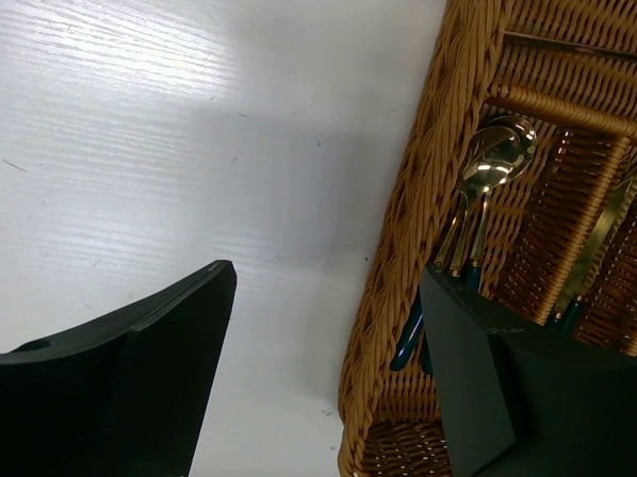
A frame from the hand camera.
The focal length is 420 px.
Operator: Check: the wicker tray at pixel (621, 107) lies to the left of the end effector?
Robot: Nope
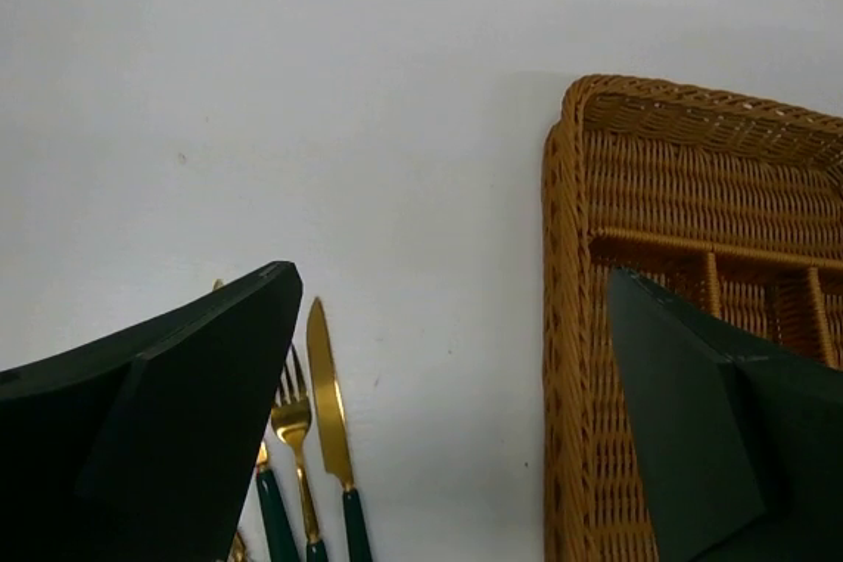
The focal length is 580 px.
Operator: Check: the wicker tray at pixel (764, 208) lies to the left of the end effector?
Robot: Nope
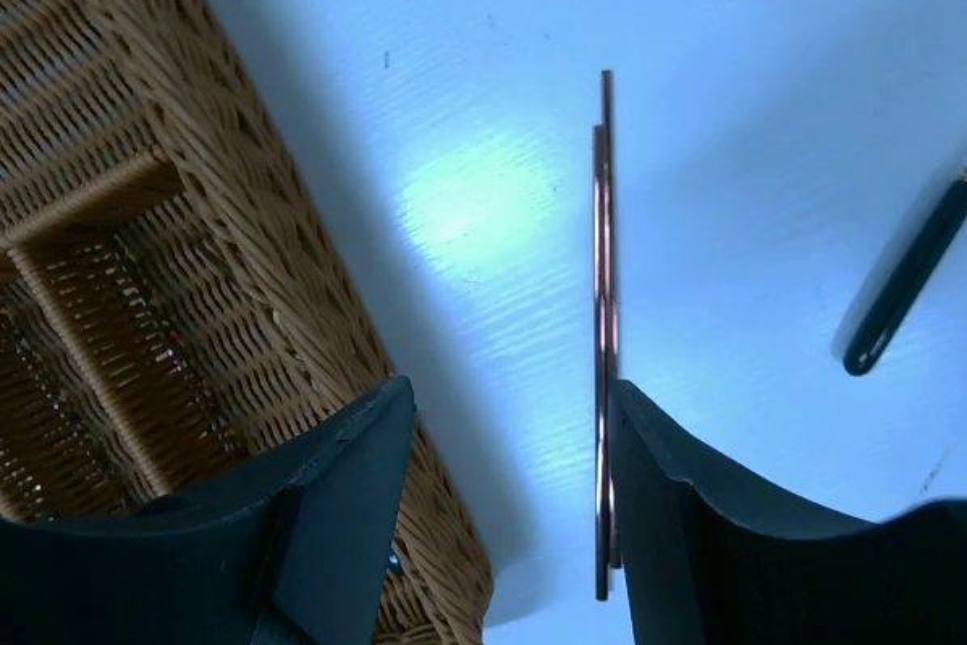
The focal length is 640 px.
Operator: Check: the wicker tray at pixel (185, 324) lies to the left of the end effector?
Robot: Yep
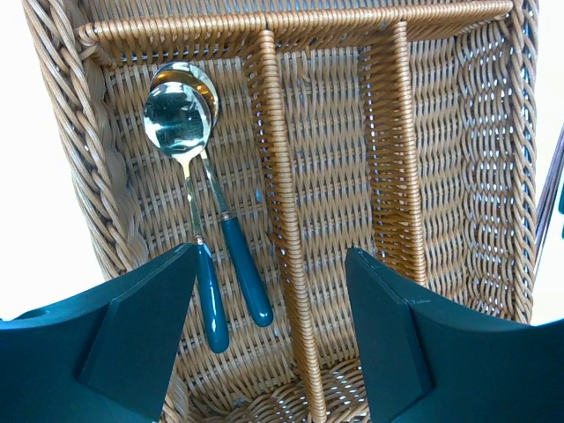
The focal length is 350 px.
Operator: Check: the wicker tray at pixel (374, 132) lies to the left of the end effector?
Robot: Nope
